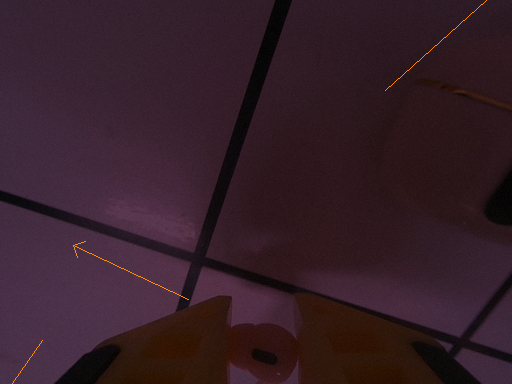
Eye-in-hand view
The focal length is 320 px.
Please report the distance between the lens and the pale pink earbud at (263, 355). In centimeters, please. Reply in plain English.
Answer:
Estimated at 9.1 cm.
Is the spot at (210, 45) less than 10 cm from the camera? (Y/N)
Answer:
Y
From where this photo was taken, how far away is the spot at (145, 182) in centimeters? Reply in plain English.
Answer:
I'd estimate 9.6 cm.
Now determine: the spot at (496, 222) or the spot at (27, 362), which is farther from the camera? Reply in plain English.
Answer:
The spot at (27, 362) is the farther one.
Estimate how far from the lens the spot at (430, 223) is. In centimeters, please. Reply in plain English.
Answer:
It's roughly 9.7 cm from the lens.
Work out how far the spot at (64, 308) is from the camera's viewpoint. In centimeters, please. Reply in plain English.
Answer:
It's about 11.6 cm away.
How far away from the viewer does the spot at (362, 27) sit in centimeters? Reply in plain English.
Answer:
It's 7.8 cm away.
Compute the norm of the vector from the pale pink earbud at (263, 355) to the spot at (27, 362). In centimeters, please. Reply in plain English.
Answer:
~10.5 cm
